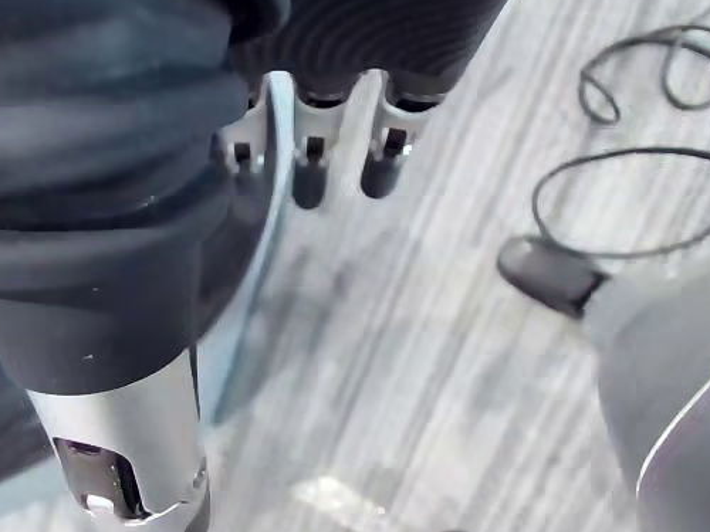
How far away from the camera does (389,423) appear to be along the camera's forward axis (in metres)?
0.62

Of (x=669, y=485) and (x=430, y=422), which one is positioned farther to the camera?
(x=430, y=422)

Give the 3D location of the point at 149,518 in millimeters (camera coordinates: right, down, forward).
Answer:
(-35, 44, 69)

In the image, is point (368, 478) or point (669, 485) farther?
point (368, 478)

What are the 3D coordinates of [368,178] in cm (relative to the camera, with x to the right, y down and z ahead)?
(0.5, -3.5, 17.2)

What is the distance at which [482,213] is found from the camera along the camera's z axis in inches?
23.69

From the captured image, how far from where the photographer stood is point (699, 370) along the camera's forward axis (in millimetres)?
209

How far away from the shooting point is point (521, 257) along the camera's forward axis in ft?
1.90

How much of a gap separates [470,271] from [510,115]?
0.21m

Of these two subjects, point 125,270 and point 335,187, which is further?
point 335,187

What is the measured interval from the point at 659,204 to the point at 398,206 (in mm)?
306

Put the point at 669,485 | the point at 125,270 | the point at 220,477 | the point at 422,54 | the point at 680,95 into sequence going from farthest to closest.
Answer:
the point at 220,477
the point at 680,95
the point at 669,485
the point at 422,54
the point at 125,270

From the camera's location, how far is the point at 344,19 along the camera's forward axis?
7.8 centimetres

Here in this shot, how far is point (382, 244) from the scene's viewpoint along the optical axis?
0.64 m

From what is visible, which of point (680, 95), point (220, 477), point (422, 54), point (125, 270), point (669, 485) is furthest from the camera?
point (220, 477)

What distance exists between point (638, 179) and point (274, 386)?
56.9 centimetres

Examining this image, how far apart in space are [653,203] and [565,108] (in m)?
0.15

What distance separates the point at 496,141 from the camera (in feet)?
1.98

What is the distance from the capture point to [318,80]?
3.75 inches

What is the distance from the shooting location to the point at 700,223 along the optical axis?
53.1 centimetres

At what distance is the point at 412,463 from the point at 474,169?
1.365 feet

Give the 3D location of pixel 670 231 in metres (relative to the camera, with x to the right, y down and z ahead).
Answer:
(0.361, -0.039, 0.539)

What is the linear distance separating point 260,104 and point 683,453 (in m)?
0.22
